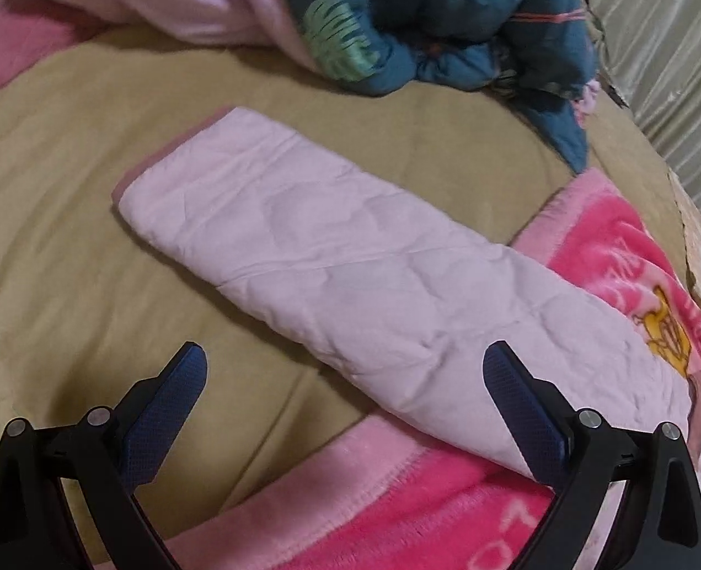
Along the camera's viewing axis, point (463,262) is 24 cm out.
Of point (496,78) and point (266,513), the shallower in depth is point (266,513).
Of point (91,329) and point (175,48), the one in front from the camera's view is point (91,329).
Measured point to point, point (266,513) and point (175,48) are 49 cm apart.
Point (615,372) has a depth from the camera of 22 cm.
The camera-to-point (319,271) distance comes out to 20 cm.
